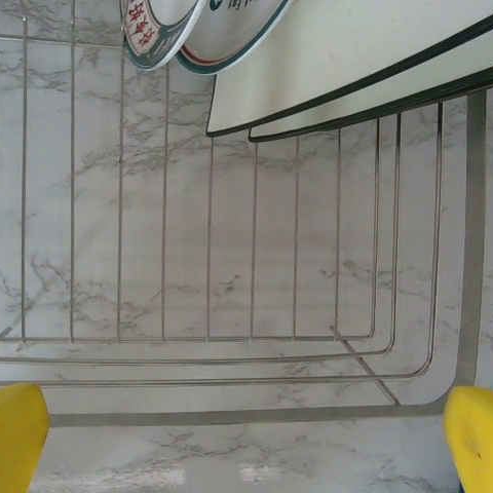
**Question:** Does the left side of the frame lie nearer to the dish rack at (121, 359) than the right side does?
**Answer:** yes

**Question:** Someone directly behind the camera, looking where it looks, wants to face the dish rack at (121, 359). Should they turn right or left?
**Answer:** left

